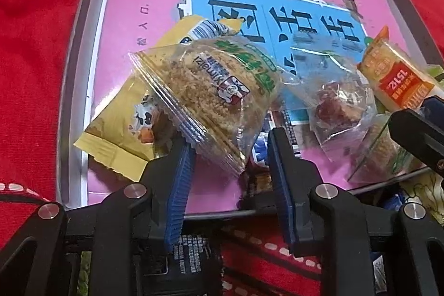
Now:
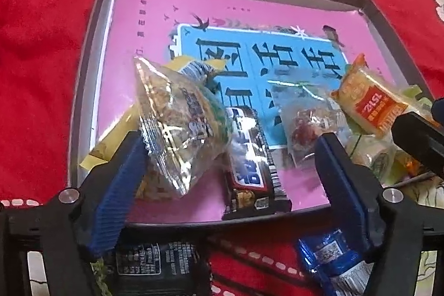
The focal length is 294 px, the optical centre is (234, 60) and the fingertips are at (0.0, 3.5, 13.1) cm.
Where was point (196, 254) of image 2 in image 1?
[208, 248]
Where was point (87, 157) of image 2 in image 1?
[83, 135]
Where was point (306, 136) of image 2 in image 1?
[331, 113]
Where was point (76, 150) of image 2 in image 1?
[67, 123]
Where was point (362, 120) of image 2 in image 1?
[386, 98]
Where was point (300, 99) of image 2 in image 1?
[323, 71]
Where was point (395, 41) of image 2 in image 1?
[415, 18]
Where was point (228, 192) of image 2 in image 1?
[245, 175]
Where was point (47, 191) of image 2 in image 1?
[35, 173]
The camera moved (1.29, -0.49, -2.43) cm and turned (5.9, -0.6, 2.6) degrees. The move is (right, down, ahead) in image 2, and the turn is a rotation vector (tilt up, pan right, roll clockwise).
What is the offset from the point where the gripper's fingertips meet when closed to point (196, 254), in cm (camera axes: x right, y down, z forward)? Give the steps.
Match in image 1: (208, 248)
Lens distortion: too large to triangulate
Depth by eye ≈ 12.3 cm
Right of the camera ≈ -1.9 cm
Down from the camera ≈ 9.7 cm
From the fingertips = (right, down, depth) - fingertips = (-1.9, 9.7, 12.3) - (0.0, 3.5, 13.1) = (-1.9, 6.2, -0.8) cm
Would closing now pinch that exact spot? no
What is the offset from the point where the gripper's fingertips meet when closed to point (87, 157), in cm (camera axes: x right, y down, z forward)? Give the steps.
Match in image 1: (83, 135)
Lens distortion: too large to triangulate
Depth by eye ≈ 13.6 cm
Right of the camera ≈ -7.8 cm
Down from the camera ≈ 5.2 cm
From the fingertips = (right, down, depth) - fingertips = (-7.8, 5.2, 13.6) - (0.0, 3.5, 13.1) = (-7.8, 1.7, 0.5) cm
Would closing now pinch that exact spot? no
